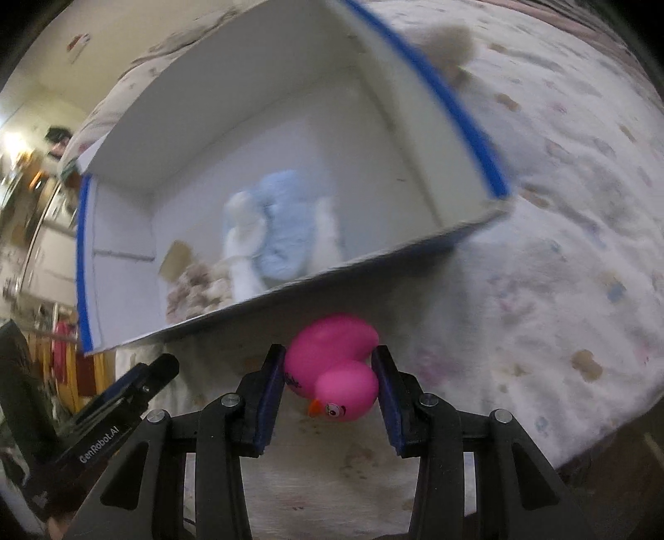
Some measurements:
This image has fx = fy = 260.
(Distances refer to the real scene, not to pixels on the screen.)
The straight-line distance between the point at (160, 398) and the point at (230, 184) is 268 mm.
The camera depth at the point at (231, 337) is 223 mm.
Between the point at (198, 269) and the point at (385, 368), the nearer to the camera turns out to be the point at (385, 368).
The point at (230, 184) is at a depth of 242 mm.
